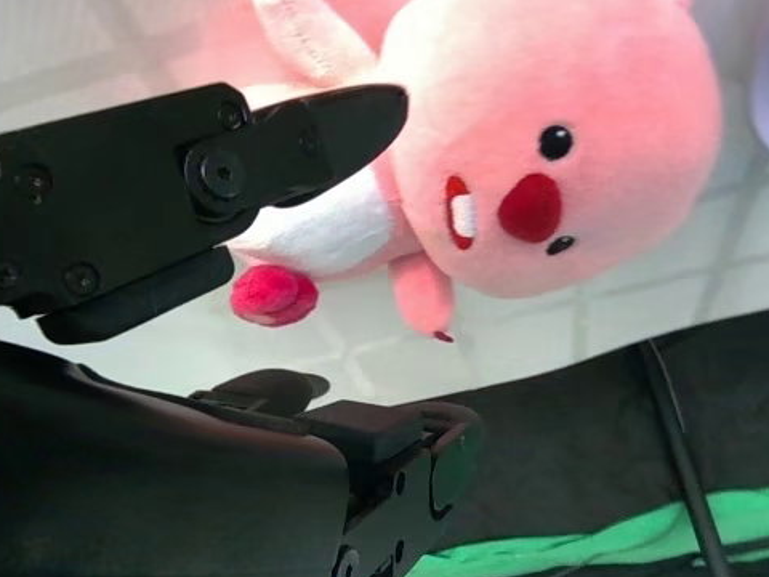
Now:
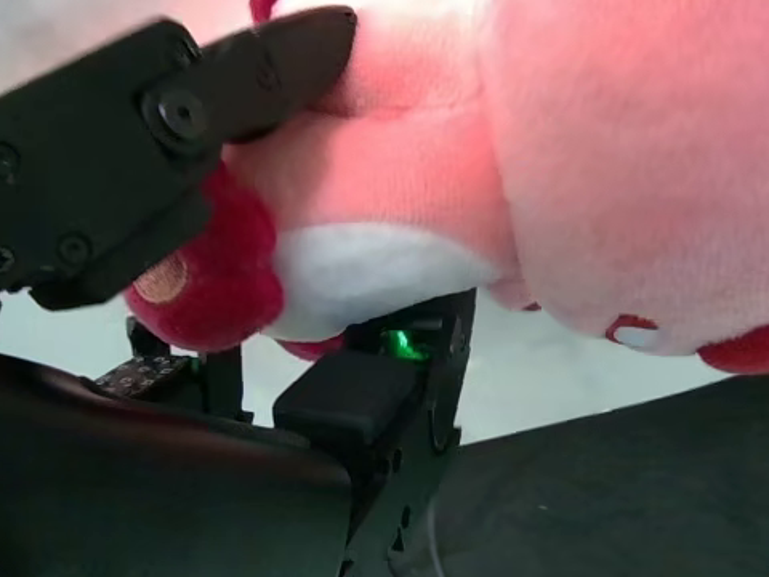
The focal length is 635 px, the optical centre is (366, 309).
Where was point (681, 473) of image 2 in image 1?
[535, 446]
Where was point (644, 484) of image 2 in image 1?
[507, 454]
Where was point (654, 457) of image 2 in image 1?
[515, 432]
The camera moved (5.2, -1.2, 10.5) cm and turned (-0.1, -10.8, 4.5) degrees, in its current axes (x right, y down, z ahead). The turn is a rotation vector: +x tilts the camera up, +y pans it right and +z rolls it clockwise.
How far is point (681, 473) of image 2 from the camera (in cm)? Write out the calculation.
Same point in image 1: (535, 446)
Lens distortion: small
With the camera's turn undone = (535, 446) rotated by (0.1, 10.8, -4.5) degrees = (683, 435)
Parallax in y = 435 - 473 = -38 px
Pixels from centre = 435 - 309 = 126 px
Depth = (focal length × move down - pixels from centre × move ahead) / parallax = (635 × (-1.2) - 126 × 10.5) / (-38) = (-762 - 1323) / (-38) = -2085 / (-38) = 54.9 cm
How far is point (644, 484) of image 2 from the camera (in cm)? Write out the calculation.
Same point in image 1: (507, 454)
Lens distortion: small
With the camera's turn undone = (507, 454) rotated by (0.1, 10.8, -4.5) degrees = (652, 445)
Parallax in y = 445 - 484 = -39 px
Pixels from centre = 445 - 309 = 136 px
Depth = (focal length × move down - pixels from centre × move ahead) / parallax = (635 × (-1.2) - 136 × 10.5) / (-39) = (-762 - 1428) / (-39) = -2190 / (-39) = 56.2 cm
